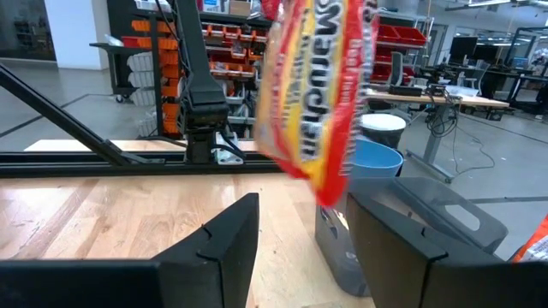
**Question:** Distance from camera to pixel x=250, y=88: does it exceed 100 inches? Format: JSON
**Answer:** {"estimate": false}

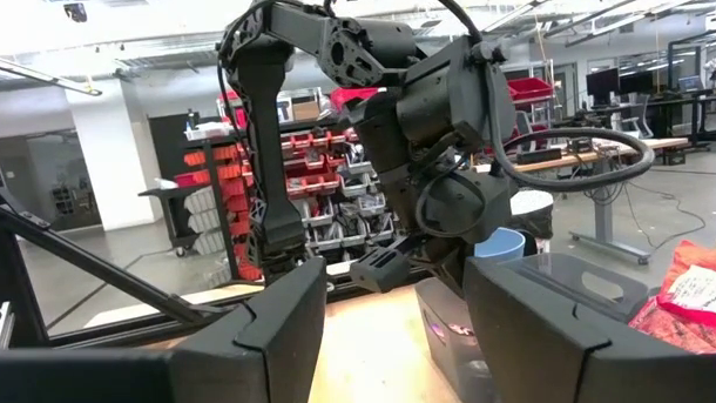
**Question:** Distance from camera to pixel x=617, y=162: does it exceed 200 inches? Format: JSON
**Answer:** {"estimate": false}

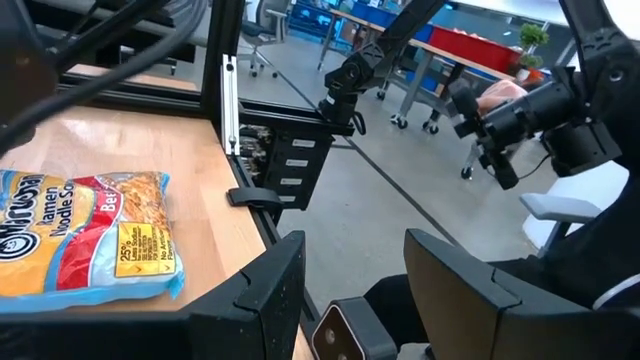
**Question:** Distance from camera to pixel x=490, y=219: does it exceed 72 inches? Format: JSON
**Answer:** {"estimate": true}

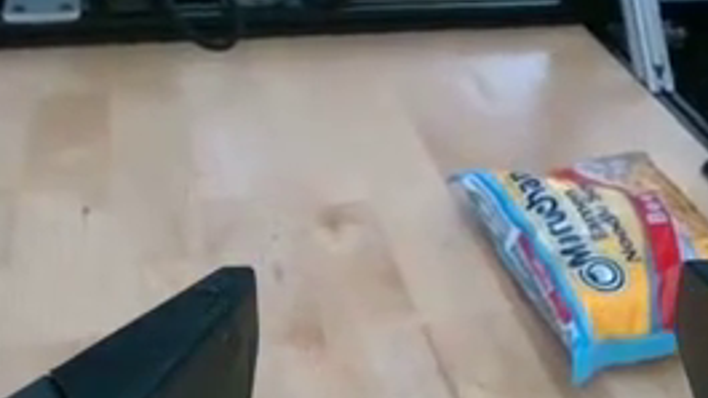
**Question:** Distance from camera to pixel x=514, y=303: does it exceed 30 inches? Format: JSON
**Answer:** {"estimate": false}

